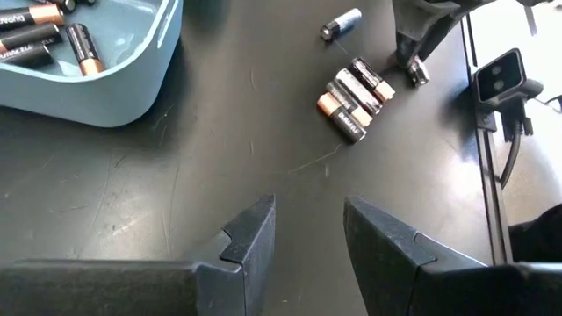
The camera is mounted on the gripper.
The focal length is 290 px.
1. Which side edge, left or right, would the teal bin at column 102, row 100 leave the frame through if it took the shortest horizontal path out?
left
2. Tap the black AA battery at column 30, row 56 on its side nearest the silvery-black battery at column 360, row 92. Does it scoot right or left as the camera sees it?
left
3. An arrow in the image starts at the black AA battery at column 30, row 56 and ends at the silvery-black battery at column 360, row 92. Ignoring vertical movement, which way does it point, right or left?
right
